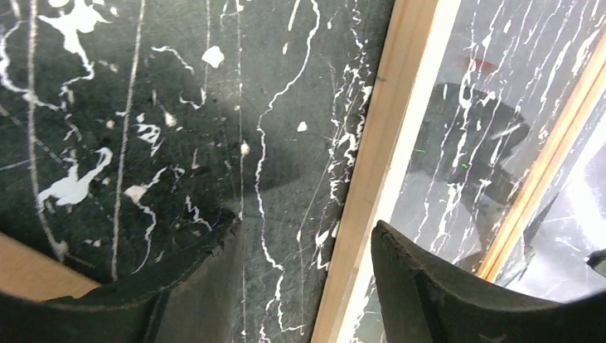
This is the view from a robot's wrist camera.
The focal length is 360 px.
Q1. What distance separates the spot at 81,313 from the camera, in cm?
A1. ~4.5 cm

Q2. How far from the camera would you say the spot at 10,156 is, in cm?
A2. ~8.9 cm

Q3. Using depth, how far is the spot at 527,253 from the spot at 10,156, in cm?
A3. ~79.9 cm

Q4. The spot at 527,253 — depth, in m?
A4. ~0.681 m

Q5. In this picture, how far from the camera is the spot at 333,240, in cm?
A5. ~20.3 cm

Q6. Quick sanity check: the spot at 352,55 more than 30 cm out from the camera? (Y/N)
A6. N

